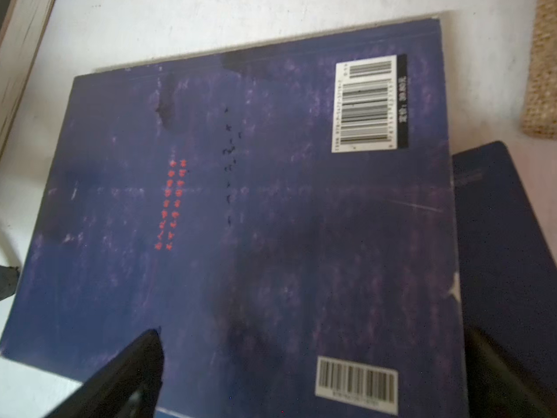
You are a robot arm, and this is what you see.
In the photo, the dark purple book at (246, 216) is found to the left of the gripper.
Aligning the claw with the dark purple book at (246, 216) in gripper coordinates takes 2.5 cm left and 2.2 cm up.
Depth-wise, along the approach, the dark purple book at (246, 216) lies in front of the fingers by 3.8 cm.
